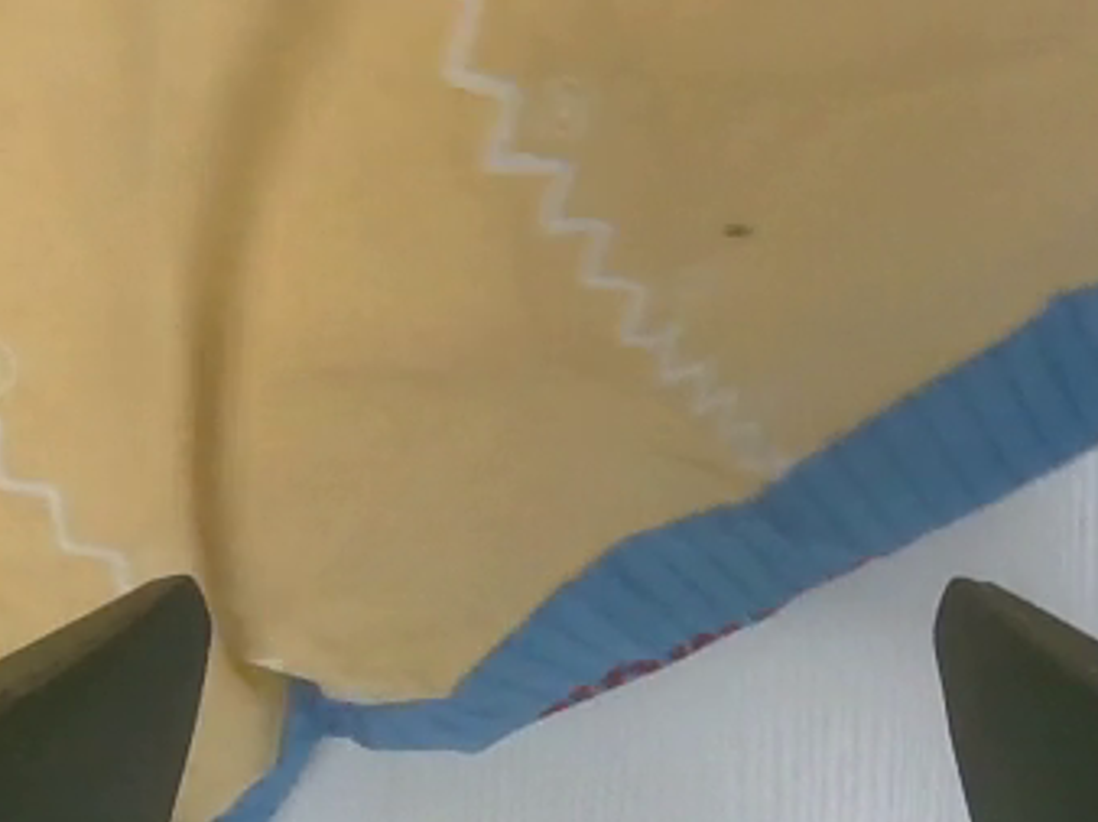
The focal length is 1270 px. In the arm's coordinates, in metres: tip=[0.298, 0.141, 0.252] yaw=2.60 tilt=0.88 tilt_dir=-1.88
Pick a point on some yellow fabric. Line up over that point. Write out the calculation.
Yellow fabric: at (332, 144)
Where the gripper would land: (786, 501)
Gap right in the image ≈ -0.062 m
Gap up in the image ≈ 0.074 m
Image right, in the arm's axes = (cos(yaw), sin(yaw)) = (cos(2.60), sin(2.60)) = (-0.857, 0.516)
Image up, in the arm's axes = (-sin(yaw), cos(yaw)) = (-0.516, -0.857)
Move = gap right * image right + gap up * image up = -0.062 * (-0.857, 0.516) + 0.074 * (-0.516, -0.857) = (0.015, -0.095) m
New position = tip + move = (0.298, 0.141) + (0.015, -0.095) = (0.313, 0.046) m
Distance to move = sqrt(0.015^2 + (-0.095)^2) = 0.096 m
Already lined up (within 0.02 m)? 0.096 >= 0.02, so no
